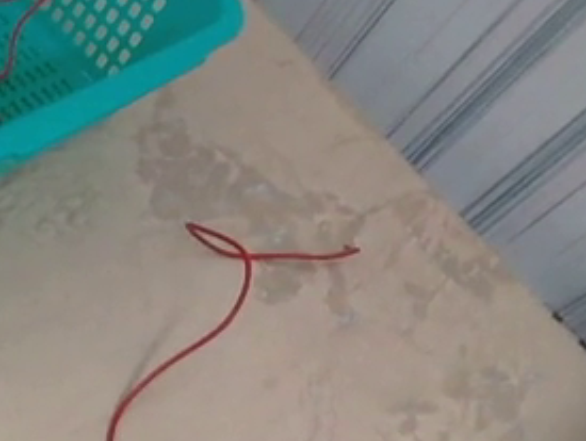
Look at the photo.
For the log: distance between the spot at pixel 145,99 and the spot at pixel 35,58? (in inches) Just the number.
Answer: 3.1
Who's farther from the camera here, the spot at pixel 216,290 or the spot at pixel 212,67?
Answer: spot at pixel 212,67
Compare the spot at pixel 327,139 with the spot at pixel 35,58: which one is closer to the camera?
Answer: spot at pixel 35,58
